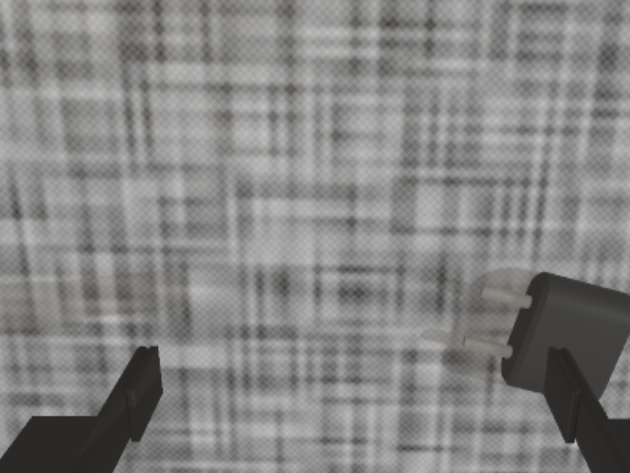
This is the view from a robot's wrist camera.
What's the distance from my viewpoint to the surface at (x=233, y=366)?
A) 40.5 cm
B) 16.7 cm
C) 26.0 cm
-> C
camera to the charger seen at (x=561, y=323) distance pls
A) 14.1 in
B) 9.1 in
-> B
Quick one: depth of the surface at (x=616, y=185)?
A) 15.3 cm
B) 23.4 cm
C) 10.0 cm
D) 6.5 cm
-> B
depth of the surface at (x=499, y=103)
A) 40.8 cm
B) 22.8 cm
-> B
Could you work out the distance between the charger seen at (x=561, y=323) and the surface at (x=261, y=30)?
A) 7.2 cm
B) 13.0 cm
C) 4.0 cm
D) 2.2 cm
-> B
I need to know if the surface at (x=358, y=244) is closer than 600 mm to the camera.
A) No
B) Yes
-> B
